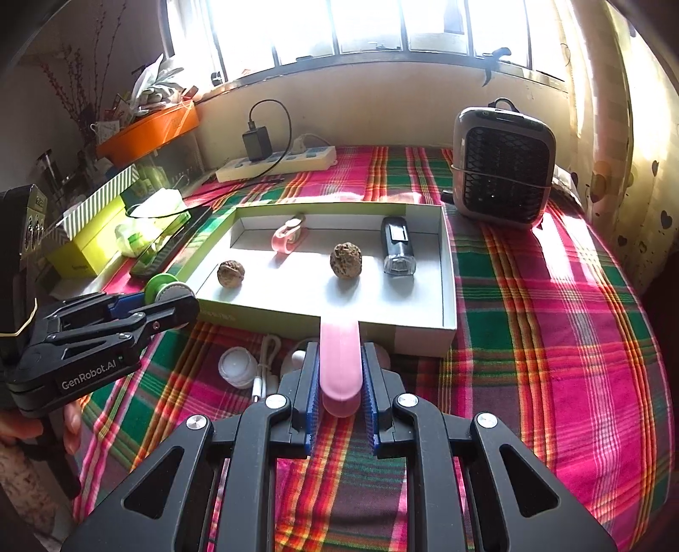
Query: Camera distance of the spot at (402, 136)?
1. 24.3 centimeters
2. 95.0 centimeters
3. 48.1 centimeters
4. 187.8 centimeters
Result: 3
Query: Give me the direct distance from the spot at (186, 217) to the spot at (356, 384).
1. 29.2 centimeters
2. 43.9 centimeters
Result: 2
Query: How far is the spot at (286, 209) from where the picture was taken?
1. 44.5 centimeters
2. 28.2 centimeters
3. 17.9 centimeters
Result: 2
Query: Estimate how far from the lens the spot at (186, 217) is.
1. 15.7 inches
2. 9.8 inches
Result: 1
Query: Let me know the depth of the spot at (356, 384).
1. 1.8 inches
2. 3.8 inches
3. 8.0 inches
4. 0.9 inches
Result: 2
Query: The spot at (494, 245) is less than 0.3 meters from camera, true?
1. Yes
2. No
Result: 1
